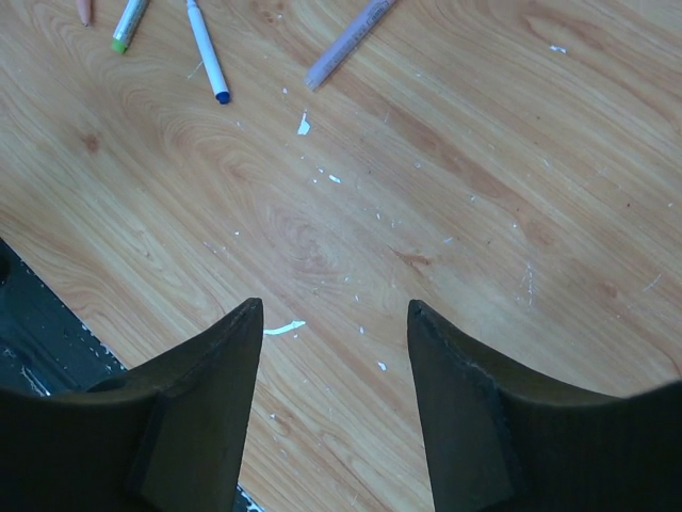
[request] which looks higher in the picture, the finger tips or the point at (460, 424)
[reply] the finger tips
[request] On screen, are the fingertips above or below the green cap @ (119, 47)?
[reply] below
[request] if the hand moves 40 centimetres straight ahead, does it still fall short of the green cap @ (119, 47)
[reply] no
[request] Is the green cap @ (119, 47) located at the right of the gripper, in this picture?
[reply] no
